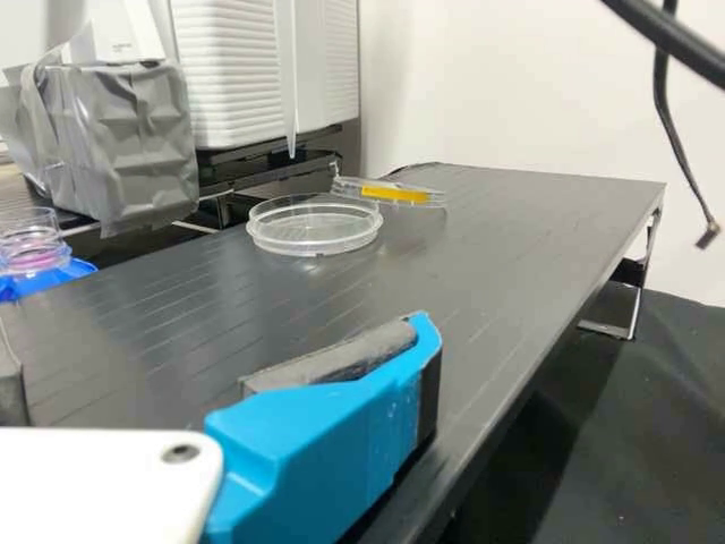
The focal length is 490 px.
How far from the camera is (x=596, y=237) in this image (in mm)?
335

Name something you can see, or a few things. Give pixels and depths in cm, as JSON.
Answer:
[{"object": "grey taped block", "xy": [109, 136], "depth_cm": 38.4}]

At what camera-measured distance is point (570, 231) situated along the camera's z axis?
34.7 centimetres

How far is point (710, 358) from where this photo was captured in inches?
19.03

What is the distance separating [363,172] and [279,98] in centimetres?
29.1

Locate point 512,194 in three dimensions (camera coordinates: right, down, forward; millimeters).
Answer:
(138, -72, 455)

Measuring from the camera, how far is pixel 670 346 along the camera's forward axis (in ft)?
1.65

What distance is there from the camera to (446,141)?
2.379ft

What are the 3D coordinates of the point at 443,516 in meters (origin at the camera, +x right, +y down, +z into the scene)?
(0.022, 0.065, 0.134)

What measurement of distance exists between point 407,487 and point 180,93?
1.297ft

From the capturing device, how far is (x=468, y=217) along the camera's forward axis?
0.39 metres

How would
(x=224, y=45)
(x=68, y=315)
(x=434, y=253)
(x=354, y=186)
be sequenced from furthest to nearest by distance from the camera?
(x=224, y=45)
(x=354, y=186)
(x=434, y=253)
(x=68, y=315)

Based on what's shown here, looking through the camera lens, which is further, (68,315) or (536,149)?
(536,149)

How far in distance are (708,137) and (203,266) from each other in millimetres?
578

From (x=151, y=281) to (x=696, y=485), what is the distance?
37.7 cm

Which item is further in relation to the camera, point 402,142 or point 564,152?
point 402,142

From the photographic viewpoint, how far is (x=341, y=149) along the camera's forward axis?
31.87 inches

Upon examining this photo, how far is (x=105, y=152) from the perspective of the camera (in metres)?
0.39
